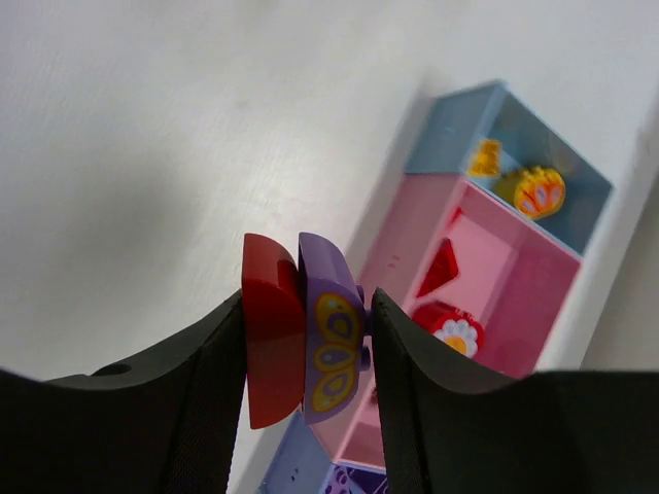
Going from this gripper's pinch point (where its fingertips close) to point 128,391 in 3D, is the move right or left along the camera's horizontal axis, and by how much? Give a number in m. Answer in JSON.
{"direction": "left", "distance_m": 0.021}

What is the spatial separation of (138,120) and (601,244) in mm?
511

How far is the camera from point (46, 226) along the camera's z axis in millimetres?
248

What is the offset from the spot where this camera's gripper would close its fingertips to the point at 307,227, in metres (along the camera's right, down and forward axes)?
(-0.012, -0.037, 0.172)

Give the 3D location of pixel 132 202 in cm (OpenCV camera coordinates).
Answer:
(-13.1, -3.4, 26.6)

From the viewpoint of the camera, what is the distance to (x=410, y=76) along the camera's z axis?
13.25 inches

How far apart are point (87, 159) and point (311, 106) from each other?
6.21 inches

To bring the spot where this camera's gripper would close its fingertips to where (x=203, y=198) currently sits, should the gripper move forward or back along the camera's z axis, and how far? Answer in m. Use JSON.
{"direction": "forward", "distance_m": 0.135}

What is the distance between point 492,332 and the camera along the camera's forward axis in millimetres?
411

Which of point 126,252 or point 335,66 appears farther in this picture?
point 335,66

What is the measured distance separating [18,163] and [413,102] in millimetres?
287

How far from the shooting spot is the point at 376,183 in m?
0.341

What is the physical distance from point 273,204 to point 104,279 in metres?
0.127

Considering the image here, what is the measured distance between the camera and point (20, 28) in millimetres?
227

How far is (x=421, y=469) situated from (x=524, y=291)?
0.374 meters

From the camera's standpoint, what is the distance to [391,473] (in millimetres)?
99

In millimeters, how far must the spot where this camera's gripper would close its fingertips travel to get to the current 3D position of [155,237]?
172

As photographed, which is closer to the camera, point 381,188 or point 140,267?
point 140,267

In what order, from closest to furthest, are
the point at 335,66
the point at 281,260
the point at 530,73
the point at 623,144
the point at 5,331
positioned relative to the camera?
the point at 281,260, the point at 5,331, the point at 335,66, the point at 530,73, the point at 623,144

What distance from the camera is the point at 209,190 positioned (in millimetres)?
285

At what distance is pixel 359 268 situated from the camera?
35.0 centimetres

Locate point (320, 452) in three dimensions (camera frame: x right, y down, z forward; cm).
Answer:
(-0.7, 14.9, 30.0)

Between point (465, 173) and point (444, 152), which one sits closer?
point (465, 173)

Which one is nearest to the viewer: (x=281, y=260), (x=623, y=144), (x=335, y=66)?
(x=281, y=260)

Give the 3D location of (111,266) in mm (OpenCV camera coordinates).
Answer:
(-146, 9, 267)

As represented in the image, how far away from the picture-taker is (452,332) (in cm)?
35.8
